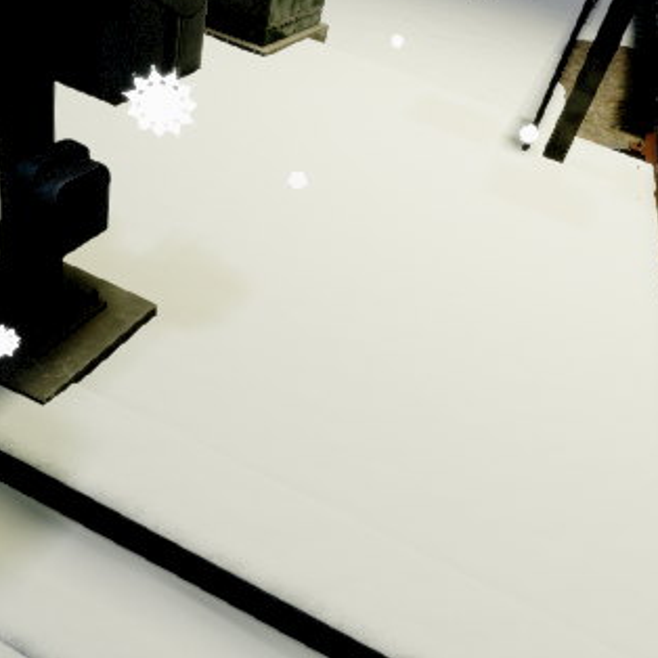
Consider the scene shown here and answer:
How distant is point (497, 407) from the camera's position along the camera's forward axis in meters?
2.95

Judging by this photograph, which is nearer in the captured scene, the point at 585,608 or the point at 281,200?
the point at 585,608

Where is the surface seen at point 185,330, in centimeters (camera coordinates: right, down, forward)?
(-61, 0, 287)

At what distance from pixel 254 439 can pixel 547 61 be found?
8.01 metres

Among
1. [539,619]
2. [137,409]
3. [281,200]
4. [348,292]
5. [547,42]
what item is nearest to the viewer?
[539,619]

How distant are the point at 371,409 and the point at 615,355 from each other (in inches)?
59.5

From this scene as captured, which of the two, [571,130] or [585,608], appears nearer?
[585,608]

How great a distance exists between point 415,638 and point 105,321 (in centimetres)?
164

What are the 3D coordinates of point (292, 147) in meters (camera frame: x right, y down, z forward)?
(-0.25, -1.24, 4.52)

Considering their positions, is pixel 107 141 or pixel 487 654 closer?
pixel 487 654

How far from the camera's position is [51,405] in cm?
235

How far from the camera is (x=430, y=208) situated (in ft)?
14.0

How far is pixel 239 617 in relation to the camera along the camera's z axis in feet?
7.13

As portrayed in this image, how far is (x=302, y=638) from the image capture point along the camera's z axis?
84.6 inches

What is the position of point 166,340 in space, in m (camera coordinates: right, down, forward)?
(-0.67, 0.04, 2.79)

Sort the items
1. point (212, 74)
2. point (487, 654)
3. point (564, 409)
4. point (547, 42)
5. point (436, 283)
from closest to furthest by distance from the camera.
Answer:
point (487, 654) < point (564, 409) < point (436, 283) < point (212, 74) < point (547, 42)

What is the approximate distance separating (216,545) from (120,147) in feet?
8.82

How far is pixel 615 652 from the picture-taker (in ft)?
7.00

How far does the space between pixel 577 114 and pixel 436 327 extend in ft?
9.68

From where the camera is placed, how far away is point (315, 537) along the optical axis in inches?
86.8

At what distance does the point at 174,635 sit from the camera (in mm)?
2082

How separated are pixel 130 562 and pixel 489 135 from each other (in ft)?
15.0

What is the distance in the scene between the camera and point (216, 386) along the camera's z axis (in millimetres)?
2654
